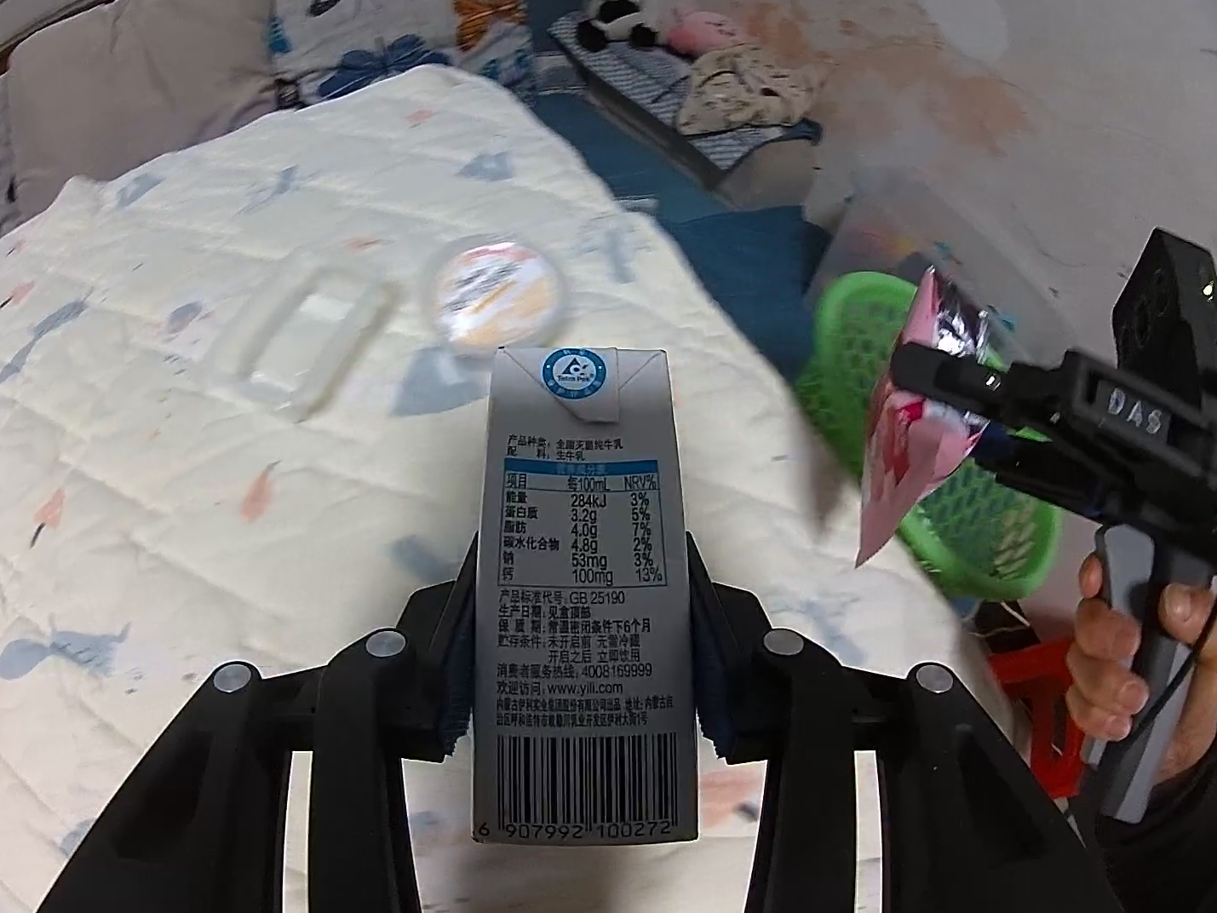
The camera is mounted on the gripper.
- Estimate depth: the round lidded cup @ (496, 291).
[A] 0.233 m
[B] 0.359 m
- A
- Which one is more in the foreground, the grey milk carton @ (581, 568) or the cream quilted bed @ (155, 474)?
[A] the grey milk carton
[B] the cream quilted bed
- A
- Check whether the width of the grey milk carton @ (581, 568) is under 0.09 m.
[A] No
[B] Yes
- B
